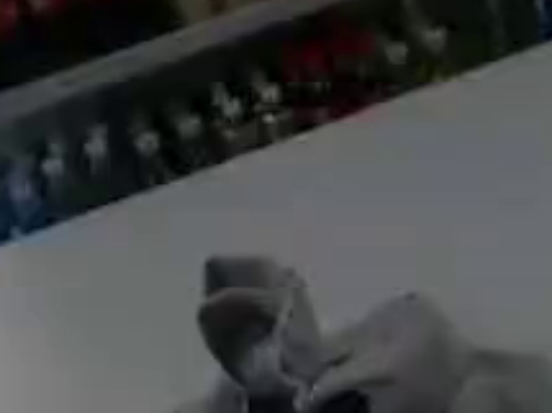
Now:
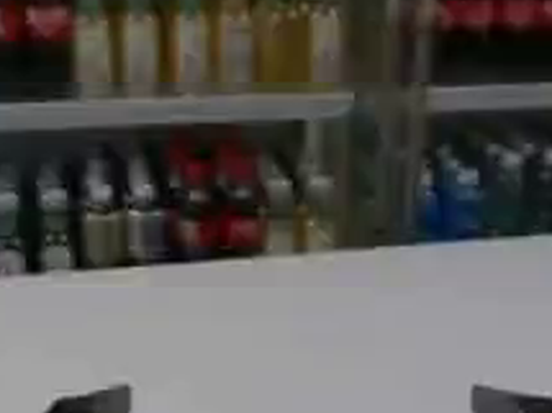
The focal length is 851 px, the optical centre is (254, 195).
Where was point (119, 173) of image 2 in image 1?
[242, 86]
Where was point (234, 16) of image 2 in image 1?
out of view
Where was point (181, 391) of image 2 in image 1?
[409, 201]
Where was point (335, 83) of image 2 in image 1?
out of view
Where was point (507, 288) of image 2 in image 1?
out of view
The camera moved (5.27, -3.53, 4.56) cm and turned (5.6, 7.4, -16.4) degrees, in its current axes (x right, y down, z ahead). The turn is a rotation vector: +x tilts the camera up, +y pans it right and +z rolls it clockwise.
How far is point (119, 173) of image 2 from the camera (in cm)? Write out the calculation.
Same point in image 1: (242, 86)
Lens distortion: small
With the camera's turn undone = (242, 86) rotated by (-5.6, -7.4, 16.4) degrees = (153, 154)
Disparity in x = 153 - 119 = 34 px
Pixels from centre = 153 - 254 = -101 px
Depth = (focal length · move right - pixels from centre · move ahead) / disparity = (851 · 5.27 - (-101) · 4.56) / 34 = (4484.77 - (-460.56)) / 34 = 4945.33 / 34 = 145.5 cm
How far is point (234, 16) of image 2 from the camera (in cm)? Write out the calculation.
Same point in image 1: out of view, so can't triangulate
Depth ≈ 129.2 cm
